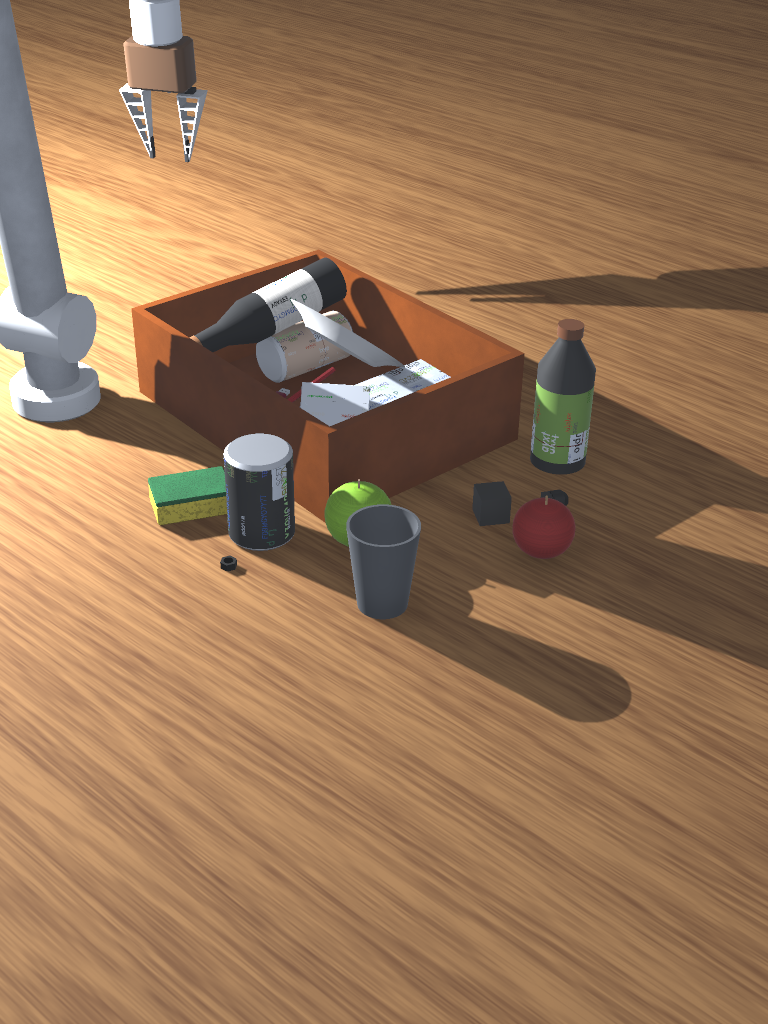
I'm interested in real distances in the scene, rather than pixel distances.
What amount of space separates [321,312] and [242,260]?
29.3 centimetres

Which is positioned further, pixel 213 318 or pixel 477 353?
pixel 213 318

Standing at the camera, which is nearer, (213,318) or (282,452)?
(282,452)

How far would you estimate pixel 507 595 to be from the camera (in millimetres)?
1420

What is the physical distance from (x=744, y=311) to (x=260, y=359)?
734 millimetres

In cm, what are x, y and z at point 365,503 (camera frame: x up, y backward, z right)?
(0.9, -144.6, -2.0)

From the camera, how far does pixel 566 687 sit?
4.265 ft

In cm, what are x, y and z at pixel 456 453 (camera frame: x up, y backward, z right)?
(7.0, -161.7, 8.7)

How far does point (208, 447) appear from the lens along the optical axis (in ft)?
5.444

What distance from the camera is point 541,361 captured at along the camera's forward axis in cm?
157.4

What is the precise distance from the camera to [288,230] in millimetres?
2235

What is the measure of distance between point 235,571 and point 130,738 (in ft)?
0.878

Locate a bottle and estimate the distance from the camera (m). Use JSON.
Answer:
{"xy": [276, 306], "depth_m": 1.725}

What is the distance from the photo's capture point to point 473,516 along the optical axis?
1.542 metres

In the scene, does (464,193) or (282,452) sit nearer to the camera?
(282,452)

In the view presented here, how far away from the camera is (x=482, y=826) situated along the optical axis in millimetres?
1151

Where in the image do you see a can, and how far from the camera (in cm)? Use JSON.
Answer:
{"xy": [298, 350], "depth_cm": 176.5}

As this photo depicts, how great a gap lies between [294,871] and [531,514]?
0.502 m

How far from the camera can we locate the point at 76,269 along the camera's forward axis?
209.4cm
